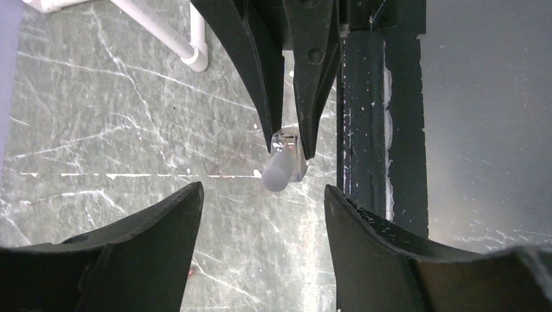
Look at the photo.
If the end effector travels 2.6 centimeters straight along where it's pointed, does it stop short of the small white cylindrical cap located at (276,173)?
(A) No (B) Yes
(A) No
